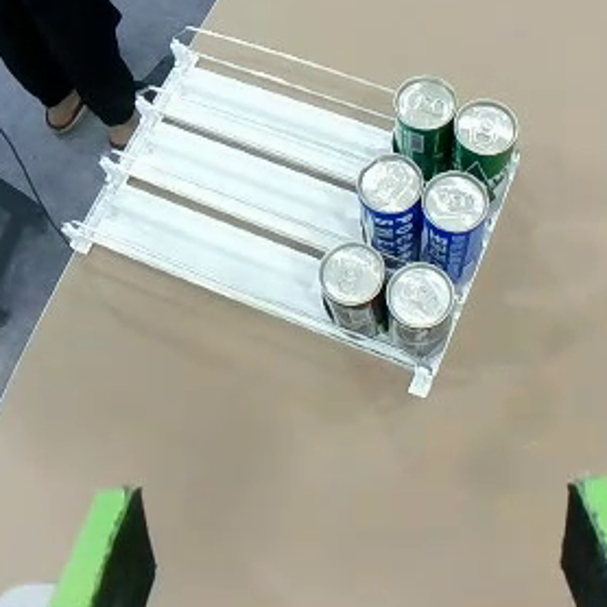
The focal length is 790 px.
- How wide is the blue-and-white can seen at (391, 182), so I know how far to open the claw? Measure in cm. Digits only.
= 4.4
